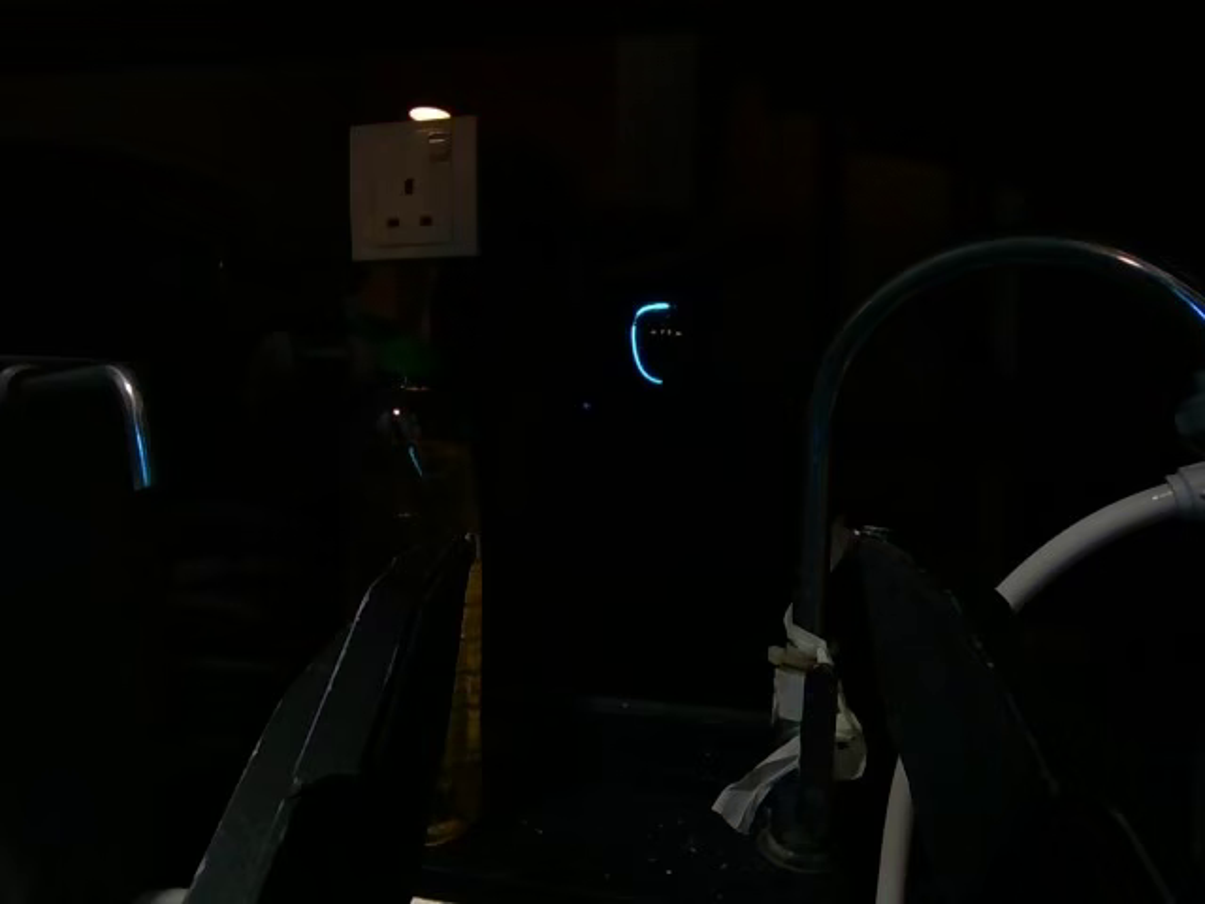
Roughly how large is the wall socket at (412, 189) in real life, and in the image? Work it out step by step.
Real size ≈ 7.8 cm
Opposite edges: (412, 123), (414, 257)
Size in pixels = sqrt((414 - 412)^2 + (257 - 123)^2) = 134 px
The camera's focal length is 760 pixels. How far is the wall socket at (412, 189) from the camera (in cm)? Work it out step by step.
Depth = focal length * real size / size in pixels = 760 * 7.8 / 134 = 44.2 cm
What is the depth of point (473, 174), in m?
0.443
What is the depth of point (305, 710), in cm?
7.1
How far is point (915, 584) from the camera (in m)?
0.092
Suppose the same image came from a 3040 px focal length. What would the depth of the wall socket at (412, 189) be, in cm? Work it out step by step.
Depth = focal length * real size / size in pixels = 3040 * 7.8 / 134 = 177.0 cm
